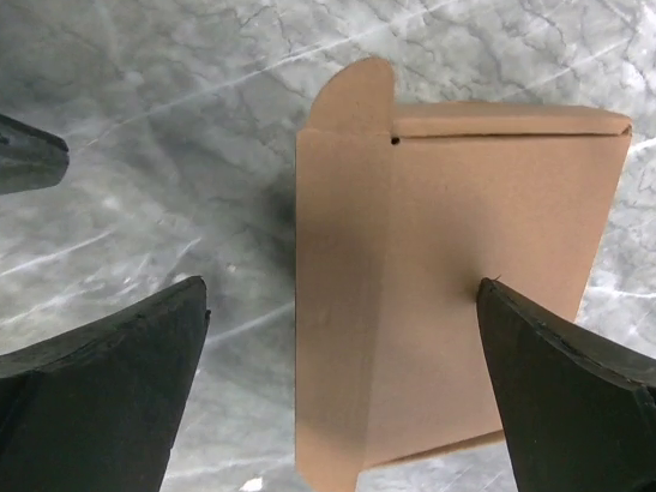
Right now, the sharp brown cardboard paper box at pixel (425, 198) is 4.1 centimetres from the gripper tips.
